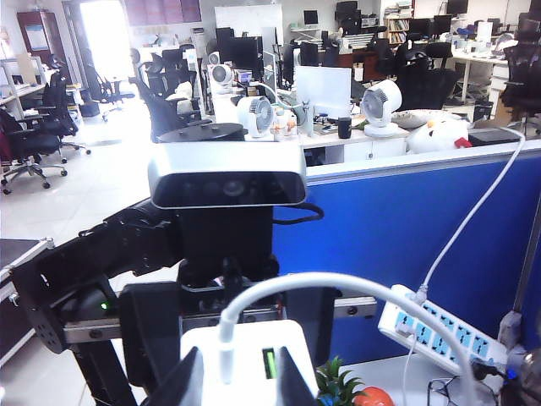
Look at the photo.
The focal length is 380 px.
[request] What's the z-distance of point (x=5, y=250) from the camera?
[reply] 189.1cm
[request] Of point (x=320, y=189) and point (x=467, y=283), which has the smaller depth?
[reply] Point (x=320, y=189)
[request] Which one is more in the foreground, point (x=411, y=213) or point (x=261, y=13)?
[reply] Point (x=411, y=213)
